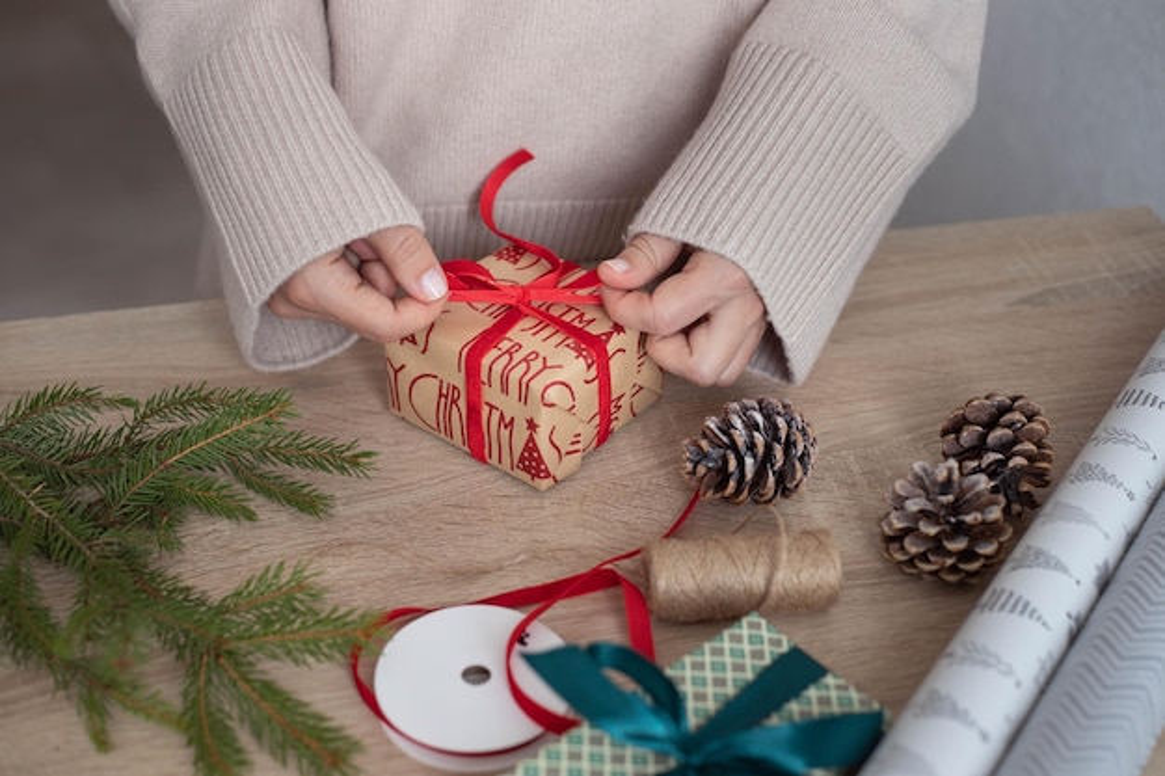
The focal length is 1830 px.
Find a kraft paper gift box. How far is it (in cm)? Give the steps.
Pixel: (522, 367)
Edges: (386, 350), (661, 386)
Span in the image = √((661 - 386)² + (386 - 350)²) = 277 px
Physical span ≈ 13.7 cm
Depth = focal length · physical span / span in the image = 1830 · 13.7 / 277 = 90.5 cm
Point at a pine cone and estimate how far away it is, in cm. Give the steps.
Pixel: (750, 453)
Edges: (683, 468), (816, 438)
Span in the image = √((816 - 683)² + (468 - 438)²) = 136 px
Physical span ≈ 6.5 cm
Depth = focal length · physical span / span in the image = 1830 · 6.5 / 136 = 87.5 cm
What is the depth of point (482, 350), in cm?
88.9
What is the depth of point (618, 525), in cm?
88.4
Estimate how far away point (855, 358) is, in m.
0.996
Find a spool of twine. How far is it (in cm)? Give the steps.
Pixel: (741, 575)
Edges: (646, 581), (840, 568)
Span in the image = √((840 - 646)² + (581 - 568)²) = 194 px
Physical span ≈ 8.8 cm
Depth = focal length · physical span / span in the image = 1830 · 8.8 / 194 = 83.0 cm
